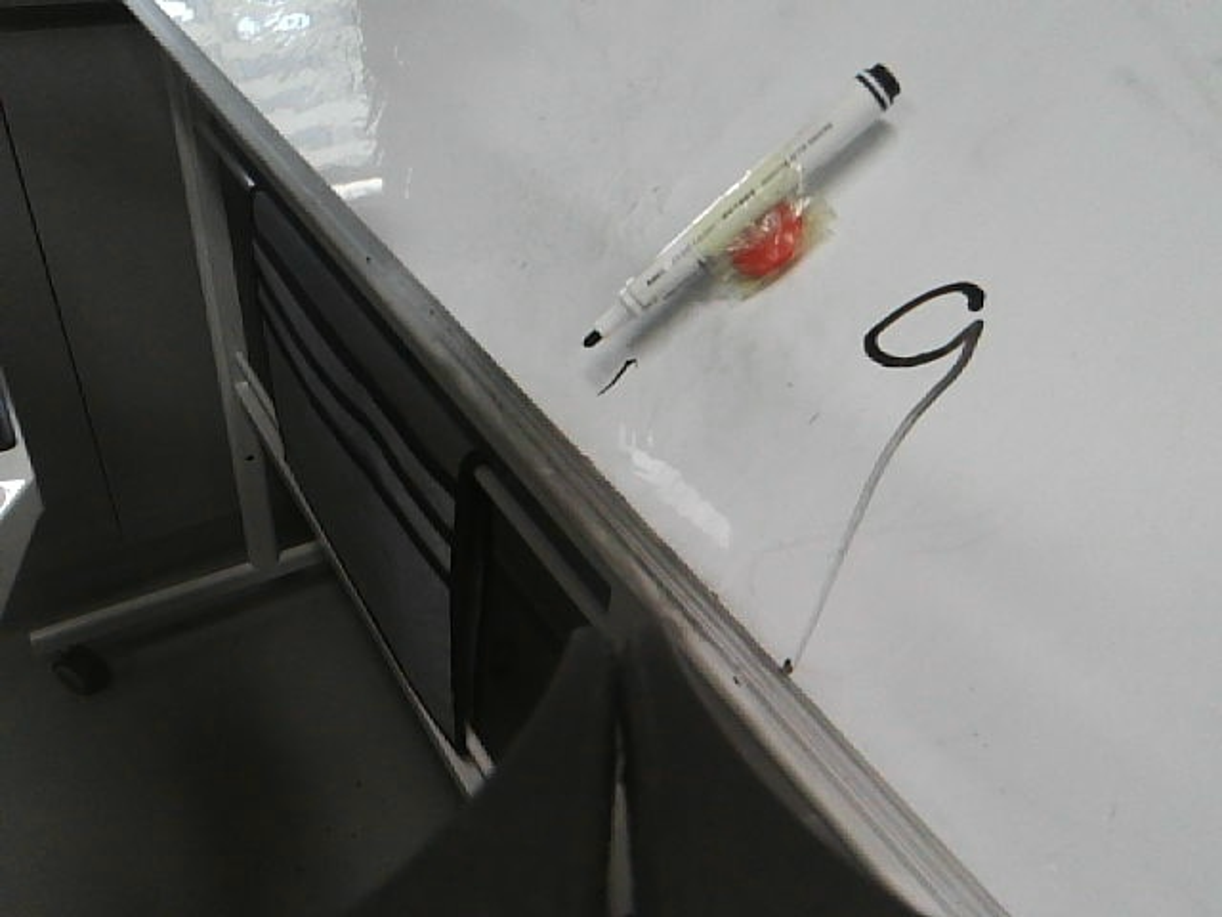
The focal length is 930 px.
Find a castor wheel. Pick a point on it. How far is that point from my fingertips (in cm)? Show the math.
Where the fingertips would meet: at (624, 692), depth ≈ 11.7 cm
Castor wheel: at (79, 667), depth ≈ 119.2 cm
Ahead = object depth − fingertip depth = 119.2 − 11.7 = 107.5 cm
Right of the fingertips ≈ -68.2 cm
Down from the fingertips ≈ 25.7 cm
Straight-line distance = √(ahead² + right² + down²) = √(107.5² + (-68.2)² + 25.7²) = 129.9 cm
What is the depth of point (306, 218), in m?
0.516
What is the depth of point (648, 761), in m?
0.083
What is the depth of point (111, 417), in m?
1.110
